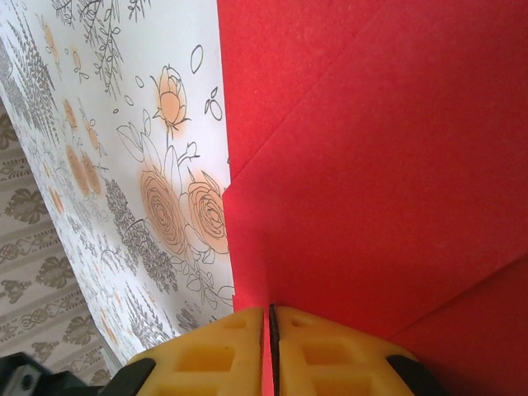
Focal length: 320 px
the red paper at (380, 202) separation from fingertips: 5.3 centimetres
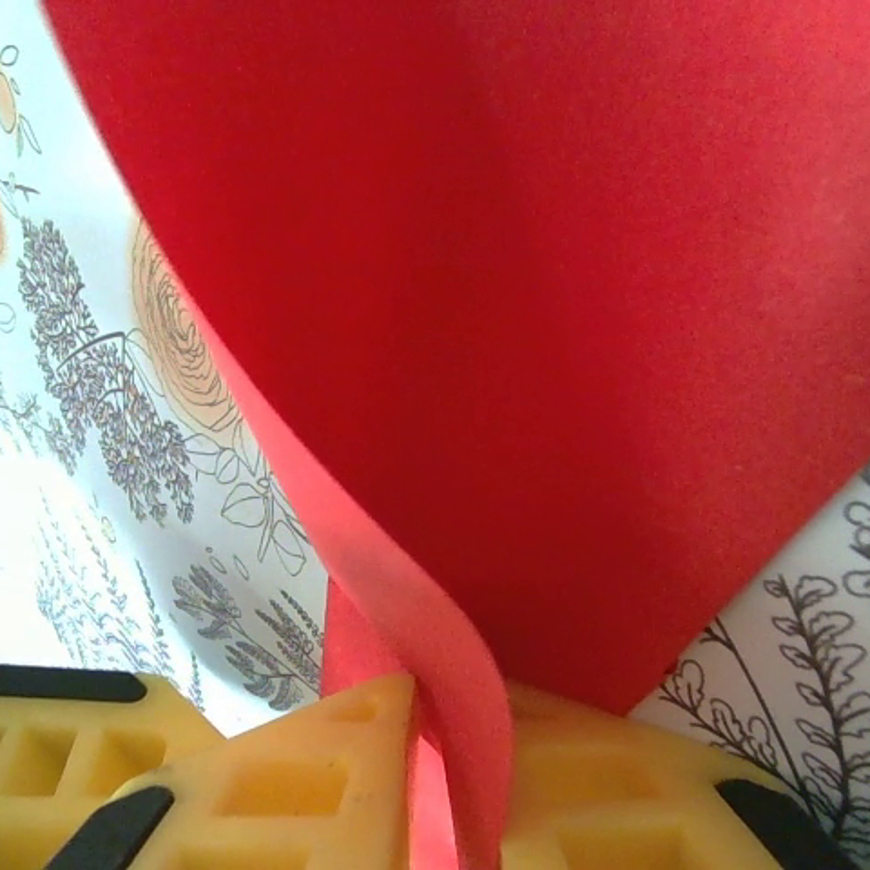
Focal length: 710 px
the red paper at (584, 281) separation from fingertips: 5.9 centimetres
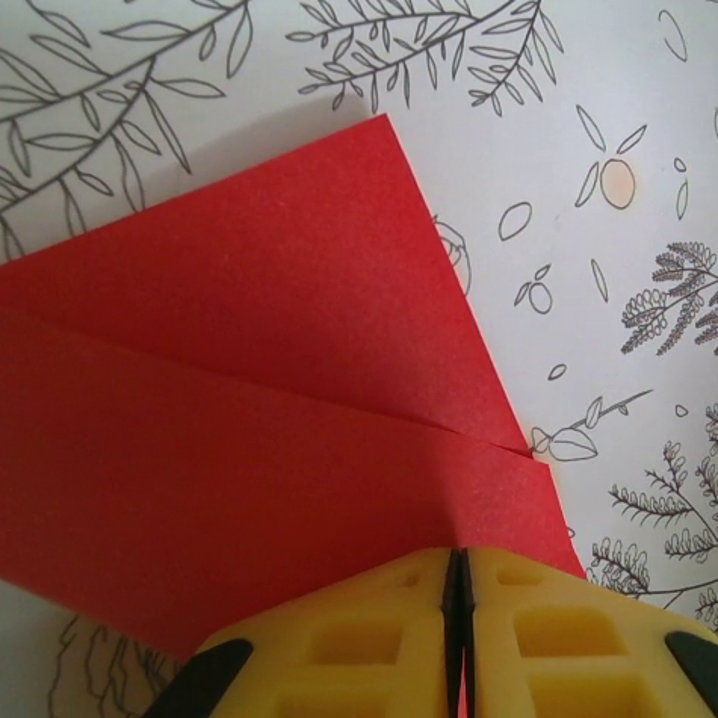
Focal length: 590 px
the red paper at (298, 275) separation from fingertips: 5.2 centimetres
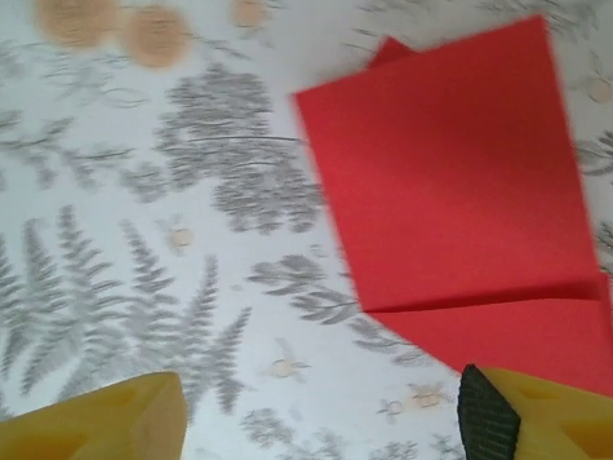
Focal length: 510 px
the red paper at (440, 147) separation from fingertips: 13.0 centimetres
